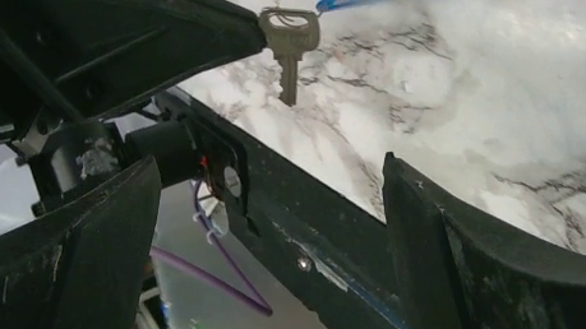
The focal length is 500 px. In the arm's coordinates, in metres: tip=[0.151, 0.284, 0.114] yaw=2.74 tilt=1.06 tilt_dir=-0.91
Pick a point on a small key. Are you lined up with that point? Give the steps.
Small key: pixel (291, 31)
Going straight down, the gripper lands at: (490, 94)
Offset right in the picture ≈ -0.046 m
Offset up in the picture ≈ 0.025 m
Picture right, in the arm's axes = (cos(yaw), sin(yaw)) = (cos(2.74), sin(2.74)) = (-0.920, 0.391)
Picture up, in the arm's axes = (-sin(yaw), cos(yaw)) = (-0.391, -0.920)
Move = offset right * picture right + offset up * picture up = -0.046 * (-0.920, 0.391) + 0.025 * (-0.391, -0.920) = (0.033, -0.041) m
New position = tip + move = (0.151, 0.284) + (0.033, -0.041) = (0.184, 0.243) m
Distance to move = sqrt(0.033^2 + (-0.041)^2) = 0.053 m
Lined up (within 0.02 m)? 0.053 >= 0.02, so no
